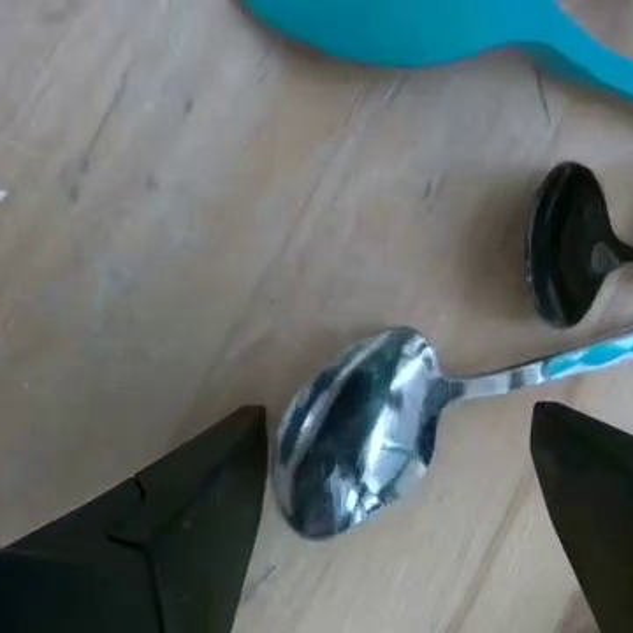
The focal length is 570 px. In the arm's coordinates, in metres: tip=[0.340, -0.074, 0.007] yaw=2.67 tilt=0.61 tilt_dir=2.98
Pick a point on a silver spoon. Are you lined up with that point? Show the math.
Silver spoon: pixel (356, 440)
Going straight down, the gripper lands at: (394, 421)
Gap right in the image ≈ -0.013 m
Gap up in the image ≈ 0.000 m
Image right, in the arm's axes = (cos(yaw), sin(yaw)) = (cos(2.67), sin(2.67)) = (-0.891, 0.454)
Image up, in the arm's axes = (-sin(yaw), cos(yaw)) = (-0.454, -0.891)
Move = gap right × image right + gap up × image up = -0.013 × (-0.891, 0.454) + 0.000 × (-0.454, -0.891) = (0.012, -0.006) m
Goal = tip + move = (0.340, -0.074) + (0.012, -0.006) = (0.352, -0.080) m
Length of the move = √(0.012² + (-0.006)²) = 0.013 m
Lined up (within 0.02 m)? 0.013 < 0.02, so yes
